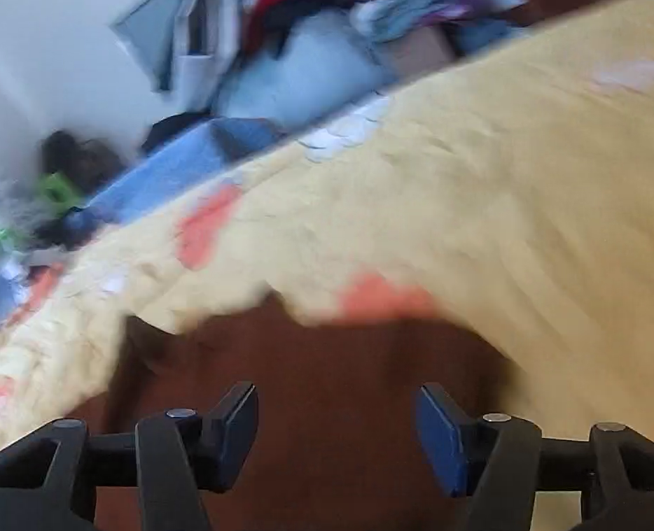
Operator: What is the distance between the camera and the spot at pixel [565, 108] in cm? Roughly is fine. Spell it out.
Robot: thirty-three centimetres
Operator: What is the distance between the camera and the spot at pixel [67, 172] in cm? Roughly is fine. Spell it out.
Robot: two hundred sixty-three centimetres
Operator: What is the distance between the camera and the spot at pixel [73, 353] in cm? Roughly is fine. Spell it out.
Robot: fifty-three centimetres
